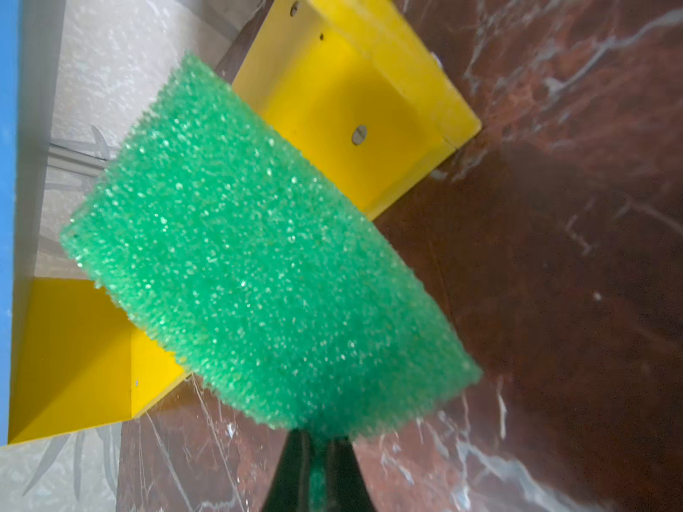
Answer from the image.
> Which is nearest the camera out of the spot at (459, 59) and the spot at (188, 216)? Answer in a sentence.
In the depth comparison of the spot at (459, 59) and the spot at (188, 216), the closer one is the spot at (188, 216).
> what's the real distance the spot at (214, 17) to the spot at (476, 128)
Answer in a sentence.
The distance separating the spot at (214, 17) and the spot at (476, 128) is roughly 34.3 centimetres.
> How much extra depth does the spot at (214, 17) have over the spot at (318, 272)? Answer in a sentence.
Seen from the camera, the spot at (214, 17) lies further off than the spot at (318, 272) by about 23.5 centimetres.
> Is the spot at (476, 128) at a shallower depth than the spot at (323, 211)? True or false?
false
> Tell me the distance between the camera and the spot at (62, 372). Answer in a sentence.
The distance from the camera to the spot at (62, 372) is 34.1 centimetres.
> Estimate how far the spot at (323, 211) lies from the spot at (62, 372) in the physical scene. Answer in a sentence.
The spot at (62, 372) and the spot at (323, 211) sit about 47.0 centimetres from each other.
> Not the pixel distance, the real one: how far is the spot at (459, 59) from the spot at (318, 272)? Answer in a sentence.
The distance of the spot at (459, 59) from the spot at (318, 272) is about 11.8 centimetres.
